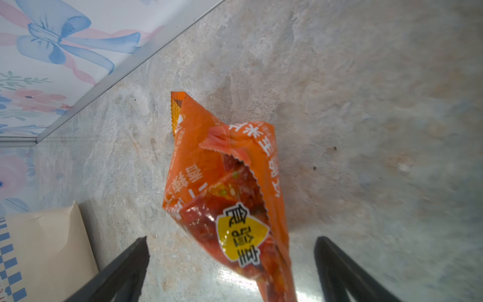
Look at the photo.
Input: my fingertips and the orange chip bag near (230, 188): how far apart?
Output: approx. 1.5 inches
